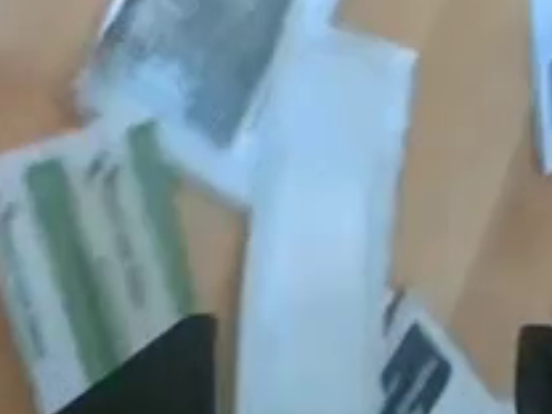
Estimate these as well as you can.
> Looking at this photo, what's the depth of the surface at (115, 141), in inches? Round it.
About 6 in
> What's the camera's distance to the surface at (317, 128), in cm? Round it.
About 18 cm
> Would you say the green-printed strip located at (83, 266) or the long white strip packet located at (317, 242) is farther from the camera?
The long white strip packet
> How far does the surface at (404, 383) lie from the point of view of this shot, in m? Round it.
About 0.20 m
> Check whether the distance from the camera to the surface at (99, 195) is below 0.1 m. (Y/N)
N
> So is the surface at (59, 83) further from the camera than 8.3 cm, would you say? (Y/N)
Y
